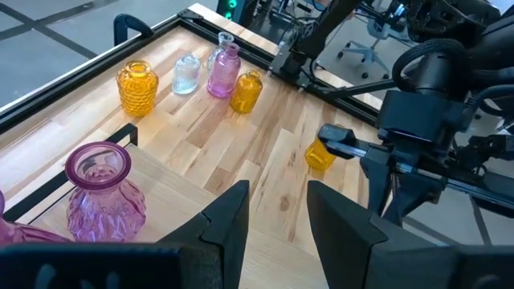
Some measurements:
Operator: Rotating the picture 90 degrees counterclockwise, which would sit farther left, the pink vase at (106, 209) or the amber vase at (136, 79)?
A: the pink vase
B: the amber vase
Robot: B
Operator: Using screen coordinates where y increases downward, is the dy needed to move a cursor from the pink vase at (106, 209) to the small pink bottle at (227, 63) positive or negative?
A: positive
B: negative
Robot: B
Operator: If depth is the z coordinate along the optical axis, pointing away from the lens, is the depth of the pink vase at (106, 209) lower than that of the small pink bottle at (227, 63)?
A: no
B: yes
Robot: B
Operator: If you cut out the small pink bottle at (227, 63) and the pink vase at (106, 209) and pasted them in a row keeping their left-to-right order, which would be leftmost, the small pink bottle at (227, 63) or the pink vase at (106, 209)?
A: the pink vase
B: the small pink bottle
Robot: A
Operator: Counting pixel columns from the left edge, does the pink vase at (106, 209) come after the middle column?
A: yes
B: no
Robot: B
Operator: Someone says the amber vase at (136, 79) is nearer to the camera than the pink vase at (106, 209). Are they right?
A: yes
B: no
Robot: B
